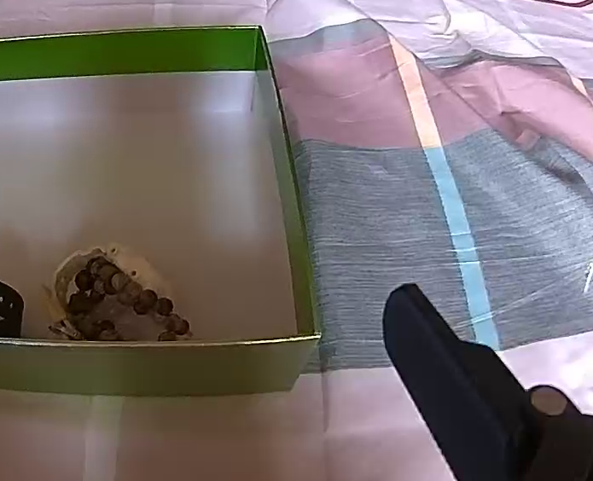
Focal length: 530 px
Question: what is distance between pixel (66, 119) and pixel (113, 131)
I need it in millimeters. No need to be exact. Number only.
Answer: 37

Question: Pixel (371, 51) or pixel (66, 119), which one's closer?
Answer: pixel (66, 119)

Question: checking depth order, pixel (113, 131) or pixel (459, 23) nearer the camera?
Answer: pixel (113, 131)

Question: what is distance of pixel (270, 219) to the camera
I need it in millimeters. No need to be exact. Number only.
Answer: 318

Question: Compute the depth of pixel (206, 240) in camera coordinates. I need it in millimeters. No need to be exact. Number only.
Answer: 305

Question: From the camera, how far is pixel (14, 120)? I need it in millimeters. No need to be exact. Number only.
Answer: 328

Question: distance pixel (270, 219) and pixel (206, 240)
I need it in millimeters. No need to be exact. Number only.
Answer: 41

